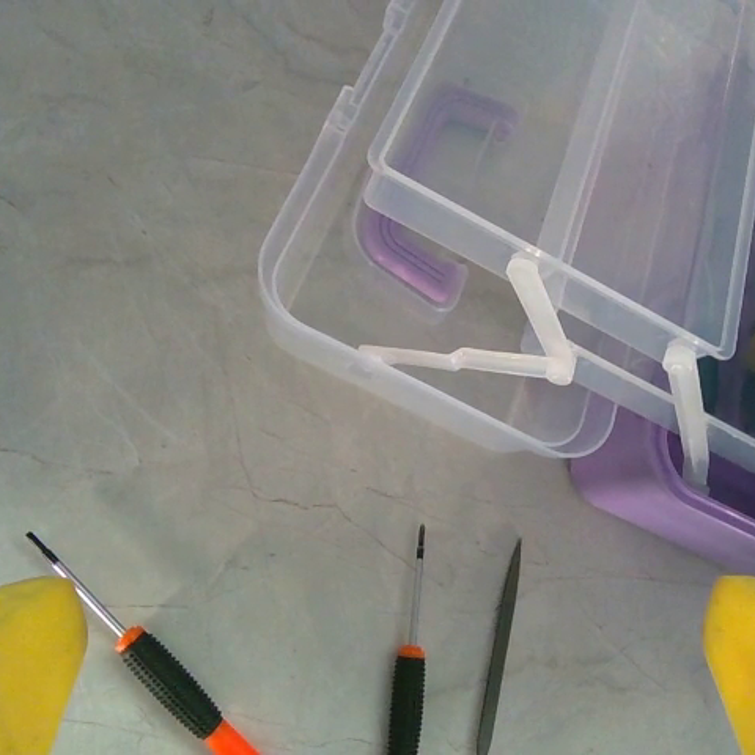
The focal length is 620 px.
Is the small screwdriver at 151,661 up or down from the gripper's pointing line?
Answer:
down
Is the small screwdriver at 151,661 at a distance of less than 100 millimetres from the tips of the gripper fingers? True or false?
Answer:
false
